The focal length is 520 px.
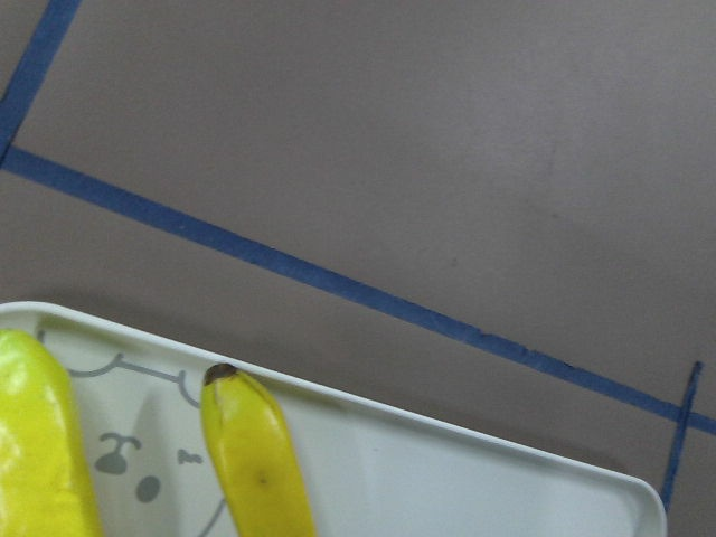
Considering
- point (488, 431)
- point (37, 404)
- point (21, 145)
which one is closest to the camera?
point (37, 404)

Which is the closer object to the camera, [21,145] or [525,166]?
[21,145]

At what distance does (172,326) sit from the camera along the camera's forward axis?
8.55 inches

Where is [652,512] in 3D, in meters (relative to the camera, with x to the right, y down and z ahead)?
(0.174, 0.143, 0.305)

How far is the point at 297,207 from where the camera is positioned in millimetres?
239

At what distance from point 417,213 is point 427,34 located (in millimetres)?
93

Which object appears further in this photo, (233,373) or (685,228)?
(685,228)

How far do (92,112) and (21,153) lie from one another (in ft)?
0.10

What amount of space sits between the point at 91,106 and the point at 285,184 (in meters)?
0.08

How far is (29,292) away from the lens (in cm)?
19.8

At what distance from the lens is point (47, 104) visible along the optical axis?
0.20 metres

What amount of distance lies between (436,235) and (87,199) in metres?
0.16

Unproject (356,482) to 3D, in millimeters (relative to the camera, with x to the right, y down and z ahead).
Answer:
(-1, 99, 244)

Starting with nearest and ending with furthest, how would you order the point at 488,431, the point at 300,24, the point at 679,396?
1. the point at 300,24
2. the point at 488,431
3. the point at 679,396

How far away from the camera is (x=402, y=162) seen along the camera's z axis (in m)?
0.26

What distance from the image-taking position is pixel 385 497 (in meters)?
0.25

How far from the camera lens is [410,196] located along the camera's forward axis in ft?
0.86

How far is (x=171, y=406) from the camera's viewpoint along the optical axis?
0.704 ft

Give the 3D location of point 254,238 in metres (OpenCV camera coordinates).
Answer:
(-0.046, -0.014, 0.231)

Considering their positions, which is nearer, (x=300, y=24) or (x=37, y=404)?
(x=37, y=404)

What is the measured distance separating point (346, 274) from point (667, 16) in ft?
0.92

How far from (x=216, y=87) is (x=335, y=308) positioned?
0.365ft

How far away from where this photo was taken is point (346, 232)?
0.812 feet
